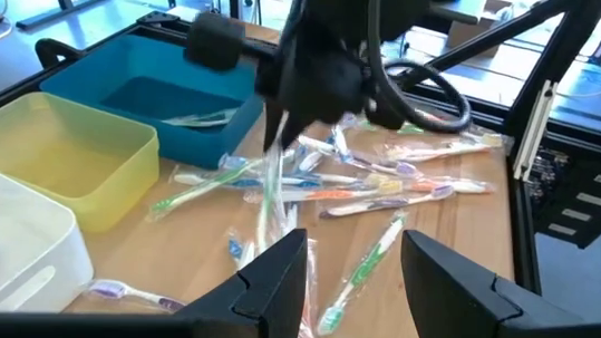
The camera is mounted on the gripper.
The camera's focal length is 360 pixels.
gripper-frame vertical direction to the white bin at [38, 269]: Down
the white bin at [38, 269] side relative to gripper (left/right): Left
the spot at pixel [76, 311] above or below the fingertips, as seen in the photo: Below
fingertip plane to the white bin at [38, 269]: 14cm
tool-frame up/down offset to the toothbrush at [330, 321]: 19cm down
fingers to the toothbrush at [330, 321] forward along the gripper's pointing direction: 18cm
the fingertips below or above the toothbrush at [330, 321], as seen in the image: Above
